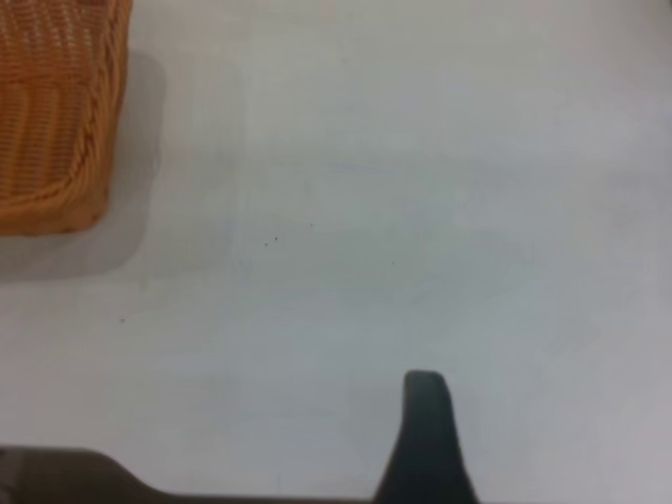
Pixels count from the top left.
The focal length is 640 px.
the surface at (441, 320) range from camera	44 centimetres
the surface at (509, 377) camera range	43 centimetres
depth reading for the basket at pixel (58, 125)	49 centimetres
